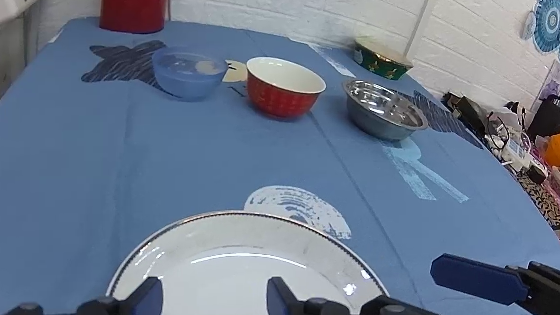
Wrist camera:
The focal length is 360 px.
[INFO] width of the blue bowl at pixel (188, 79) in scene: 3.7 inches
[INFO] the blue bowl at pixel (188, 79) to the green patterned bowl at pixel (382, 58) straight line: 21.5 inches
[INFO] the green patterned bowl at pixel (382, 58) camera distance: 28.9 inches
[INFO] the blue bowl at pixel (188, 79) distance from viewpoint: 16.6 inches
